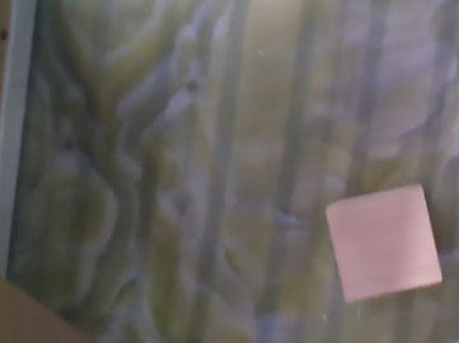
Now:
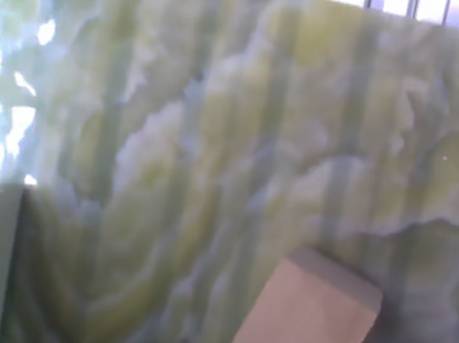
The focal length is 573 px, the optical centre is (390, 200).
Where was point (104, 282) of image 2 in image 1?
[118, 34]
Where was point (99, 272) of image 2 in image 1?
[113, 25]
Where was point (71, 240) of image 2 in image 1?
out of view
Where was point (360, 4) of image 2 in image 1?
out of view
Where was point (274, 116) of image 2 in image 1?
out of view
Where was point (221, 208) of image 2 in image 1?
out of view
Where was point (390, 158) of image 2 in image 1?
out of view
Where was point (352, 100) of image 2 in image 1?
out of view
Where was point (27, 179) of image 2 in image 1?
out of view
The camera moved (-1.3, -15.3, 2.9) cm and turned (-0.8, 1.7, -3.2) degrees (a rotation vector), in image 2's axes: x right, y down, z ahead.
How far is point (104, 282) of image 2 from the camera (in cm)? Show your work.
In image 1: (118, 34)
Lens distortion: small
Without the rotation = (118, 34) rotated by (0.8, -1.7, 3.2) degrees = (106, 7)
Shift in y = 7 − 282 = -275 px
Pixels from centre = 7 − 200 = -193 px
Depth = (focal length × move down − pixels from centre × move ahead) ÷ shift = (573 × (-15.3) − (-193) × 2.9) ÷ (-275) = (-8766.9 − (-559.7)) ÷ (-275) = -8207.2 ÷ (-275) = 29.8 cm
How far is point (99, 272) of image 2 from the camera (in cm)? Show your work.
In image 1: (113, 25)
Lens distortion: small
Without the rotation = (113, 25) rotated by (0.8, -1.7, 3.2) degrees = (101, -2)
Shift in y = -2 − 272 = -274 px
Pixels from centre = -2 − 200 = -202 px
Depth = (focal length × move down − pixels from centre × move ahead) ÷ shift = (573 × (-15.3) − (-202) × 2.9) ÷ (-274) = (-8766.9 − (-585.8)) ÷ (-274) = -8181.1 ÷ (-274) = 29.9 cm
